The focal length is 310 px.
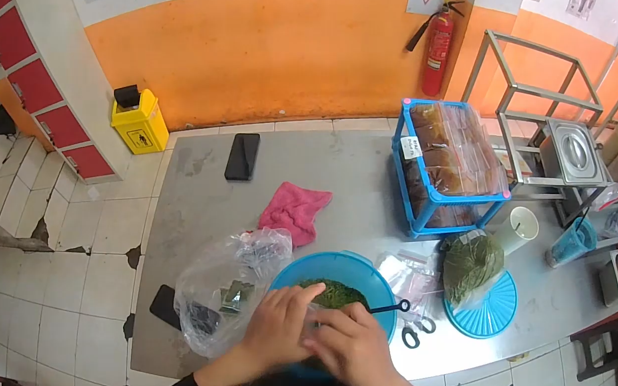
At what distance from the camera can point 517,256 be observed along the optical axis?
70.8 centimetres

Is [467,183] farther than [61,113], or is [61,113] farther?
[61,113]

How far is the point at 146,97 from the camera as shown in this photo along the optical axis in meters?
1.662

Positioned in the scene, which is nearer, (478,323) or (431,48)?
(478,323)

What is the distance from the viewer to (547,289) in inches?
23.76

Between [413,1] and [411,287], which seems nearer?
[411,287]

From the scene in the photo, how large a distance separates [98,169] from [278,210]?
5.378 feet

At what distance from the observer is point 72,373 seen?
107.8 cm

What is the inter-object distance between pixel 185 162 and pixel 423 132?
66.3cm

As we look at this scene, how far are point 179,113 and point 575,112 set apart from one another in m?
3.590

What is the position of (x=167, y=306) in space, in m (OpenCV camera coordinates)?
(-0.327, 0.261, 0.616)

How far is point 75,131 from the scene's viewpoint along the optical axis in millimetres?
1407

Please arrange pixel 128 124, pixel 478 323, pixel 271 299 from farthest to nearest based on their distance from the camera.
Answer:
pixel 128 124, pixel 478 323, pixel 271 299

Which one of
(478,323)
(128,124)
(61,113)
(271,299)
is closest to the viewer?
(271,299)

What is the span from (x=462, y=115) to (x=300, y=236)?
50.2 centimetres

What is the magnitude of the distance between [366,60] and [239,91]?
800 mm

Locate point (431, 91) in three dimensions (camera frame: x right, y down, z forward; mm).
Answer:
(771, -639, 1741)

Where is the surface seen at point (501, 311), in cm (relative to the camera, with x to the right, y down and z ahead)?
(45.1, 28.0, 57.4)

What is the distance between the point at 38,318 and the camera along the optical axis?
121.6 cm

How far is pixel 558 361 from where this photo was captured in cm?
106.5

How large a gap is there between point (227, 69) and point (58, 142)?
1.205m

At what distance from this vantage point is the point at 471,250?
0.589m

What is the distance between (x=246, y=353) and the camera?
35.0 centimetres
